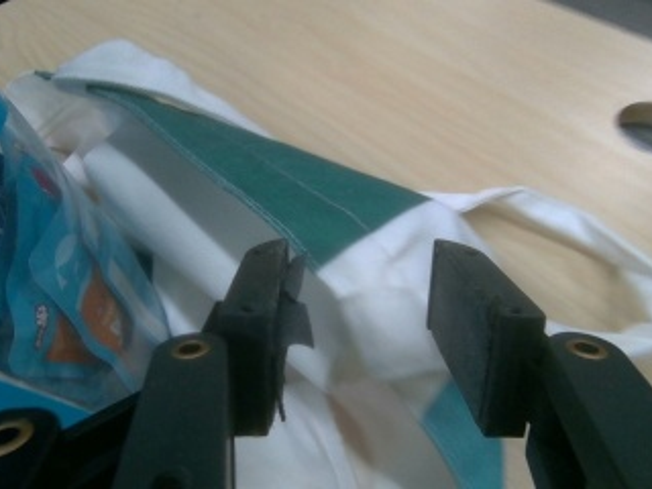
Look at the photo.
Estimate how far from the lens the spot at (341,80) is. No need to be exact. 13 inches
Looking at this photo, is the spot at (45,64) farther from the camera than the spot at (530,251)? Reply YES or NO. YES
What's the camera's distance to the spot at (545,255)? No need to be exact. 10 inches
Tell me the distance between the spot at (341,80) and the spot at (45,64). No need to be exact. 9 inches
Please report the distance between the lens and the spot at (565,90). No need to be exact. 13 inches
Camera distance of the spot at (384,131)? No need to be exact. 12 inches
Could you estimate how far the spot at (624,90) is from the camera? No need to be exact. 12 inches
